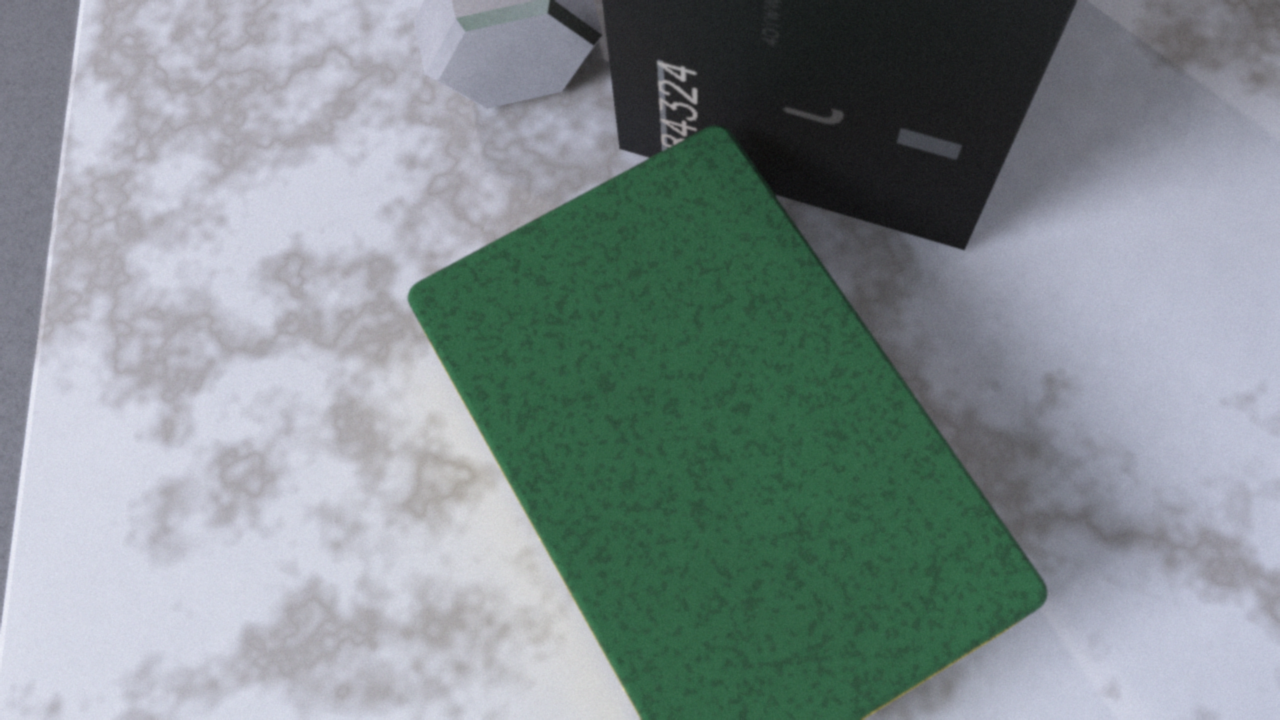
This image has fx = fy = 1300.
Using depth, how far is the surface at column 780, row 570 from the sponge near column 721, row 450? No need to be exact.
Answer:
about 2 centimeters
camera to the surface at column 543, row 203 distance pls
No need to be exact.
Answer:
about 26 centimeters
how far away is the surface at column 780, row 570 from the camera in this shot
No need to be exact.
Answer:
about 21 centimeters
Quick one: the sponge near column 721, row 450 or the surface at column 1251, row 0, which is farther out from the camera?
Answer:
the surface at column 1251, row 0
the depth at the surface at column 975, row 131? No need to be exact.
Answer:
about 22 centimeters
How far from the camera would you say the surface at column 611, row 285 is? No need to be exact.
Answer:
about 22 centimeters
